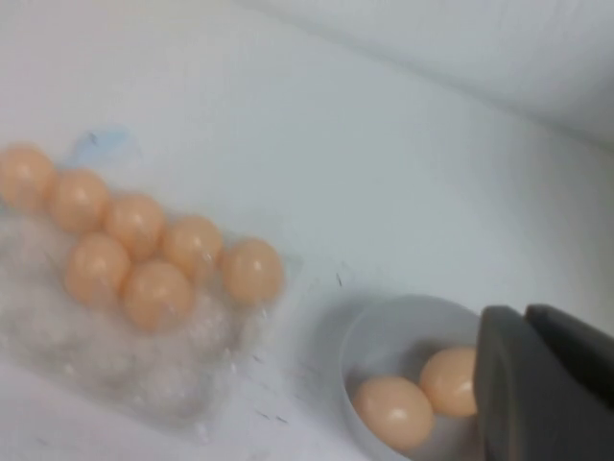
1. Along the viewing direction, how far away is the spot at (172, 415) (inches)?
Approximately 14.5 inches.
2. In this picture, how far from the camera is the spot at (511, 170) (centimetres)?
Roughly 56.0 centimetres from the viewpoint.
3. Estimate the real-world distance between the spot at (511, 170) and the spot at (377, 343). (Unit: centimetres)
Looks like 25.6 centimetres.
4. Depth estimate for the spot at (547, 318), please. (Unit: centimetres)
10.7 centimetres.
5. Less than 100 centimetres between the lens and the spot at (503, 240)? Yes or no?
Yes
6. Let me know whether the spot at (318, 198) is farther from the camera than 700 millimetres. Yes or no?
No
